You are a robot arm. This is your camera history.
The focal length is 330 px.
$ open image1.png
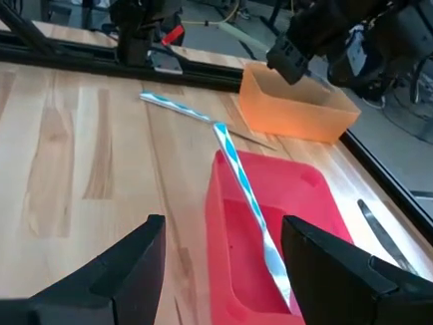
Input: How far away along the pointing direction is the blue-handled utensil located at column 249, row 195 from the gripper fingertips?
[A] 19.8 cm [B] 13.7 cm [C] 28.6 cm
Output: [A] 19.8 cm
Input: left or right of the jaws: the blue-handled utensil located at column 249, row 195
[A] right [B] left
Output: [A] right
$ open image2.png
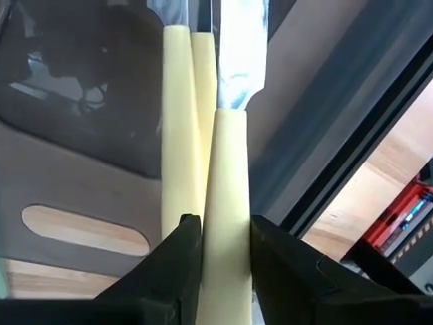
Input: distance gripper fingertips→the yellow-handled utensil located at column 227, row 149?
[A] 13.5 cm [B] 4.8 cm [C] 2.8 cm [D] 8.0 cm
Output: [C] 2.8 cm
